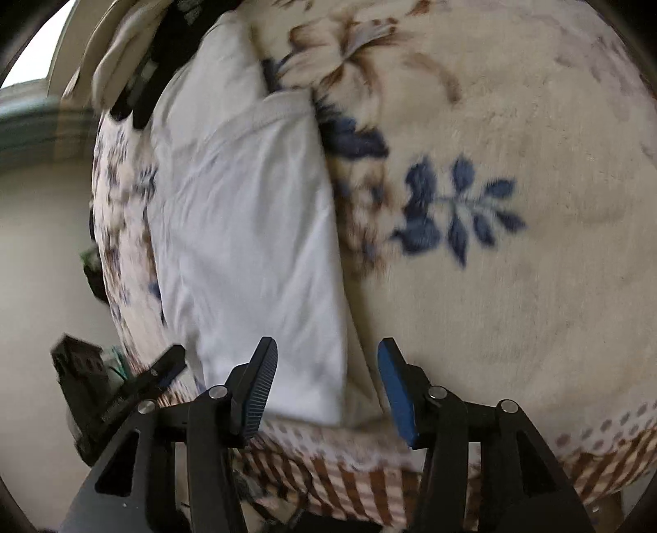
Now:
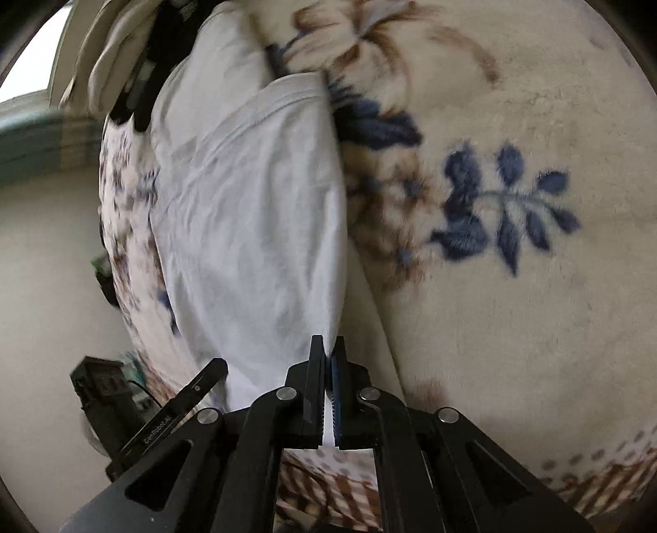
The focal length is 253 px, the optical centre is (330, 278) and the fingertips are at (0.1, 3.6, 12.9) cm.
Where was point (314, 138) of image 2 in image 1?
[305, 145]
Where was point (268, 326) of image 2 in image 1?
[254, 309]
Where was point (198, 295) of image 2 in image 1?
[191, 281]
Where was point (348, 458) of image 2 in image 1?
[324, 438]
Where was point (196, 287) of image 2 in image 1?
[190, 273]
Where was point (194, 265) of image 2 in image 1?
[189, 252]
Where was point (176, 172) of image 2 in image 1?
[176, 169]
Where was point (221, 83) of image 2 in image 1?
[222, 92]
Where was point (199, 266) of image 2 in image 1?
[194, 253]
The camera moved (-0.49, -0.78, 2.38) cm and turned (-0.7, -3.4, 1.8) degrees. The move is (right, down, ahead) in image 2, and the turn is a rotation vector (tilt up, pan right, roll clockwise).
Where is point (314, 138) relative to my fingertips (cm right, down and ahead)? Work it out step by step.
In image 1: (305, 145)
Lens distortion: too large to triangulate
Depth: about 11.6 cm
Right of the camera: about -0.8 cm
Down from the camera: about -7.3 cm
Offset = (right, down, depth) - fingertips = (-0.8, -7.3, 11.6) - (0.1, 3.6, 12.9) = (-0.9, -10.9, -1.3) cm
If I closed now, would that point be between the fingertips? no
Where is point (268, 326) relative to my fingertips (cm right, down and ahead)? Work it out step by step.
In image 1: (254, 309)
Lens distortion: small
With the camera's turn undone = (254, 309) rotated by (0.7, 3.4, -1.8) degrees = (271, 308)
Shift in y = 308 - 326 = -18 px
Pixels from centre = 308 - 278 = 30 px
Depth = (focal length * move down - pixels from centre * move ahead) / shift = (253 * (-0.78) - 30 * 2.38) / (-18) = (-197.34 - 71.4) / (-18) = -268.74 / (-18) = 14.9 cm
Right of the camera: about -3.8 cm
Down from the camera: about 2.9 cm
Offset = (right, down, depth) - fingertips = (-3.8, 2.9, 14.9) - (0.1, 3.6, 12.9) = (-3.9, -0.7, 2.0) cm
If I closed now, would that point be between the fingertips? no
